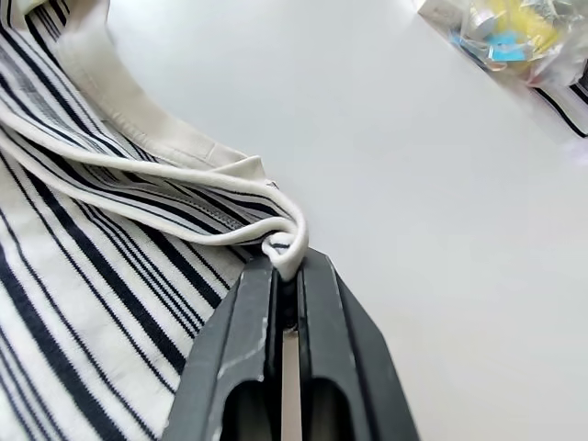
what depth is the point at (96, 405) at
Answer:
Estimated at 0.077m.
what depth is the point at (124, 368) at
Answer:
Estimated at 0.083m.
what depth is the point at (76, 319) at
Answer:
Estimated at 0.087m.
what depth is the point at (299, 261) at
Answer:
Estimated at 0.081m.
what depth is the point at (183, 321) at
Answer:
Estimated at 0.094m.
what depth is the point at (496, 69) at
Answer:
Estimated at 0.334m.
